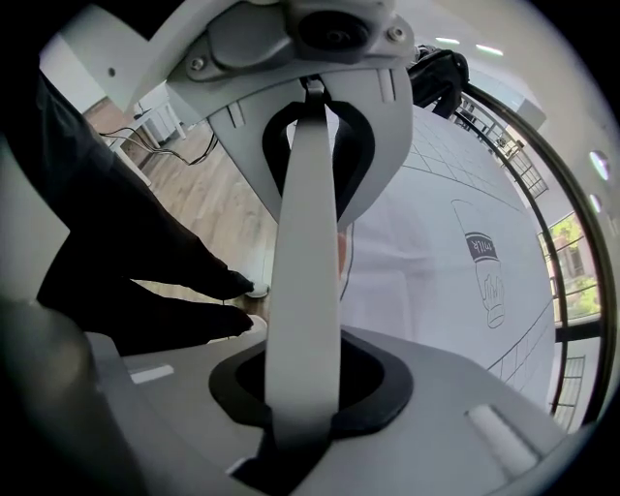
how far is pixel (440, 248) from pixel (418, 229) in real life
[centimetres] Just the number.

3.4

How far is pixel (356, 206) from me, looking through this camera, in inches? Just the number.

3.6

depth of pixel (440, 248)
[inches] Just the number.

5.2

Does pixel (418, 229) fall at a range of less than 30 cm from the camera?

Yes

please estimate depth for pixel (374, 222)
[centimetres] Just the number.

14.0

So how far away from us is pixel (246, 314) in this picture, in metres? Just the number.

0.727

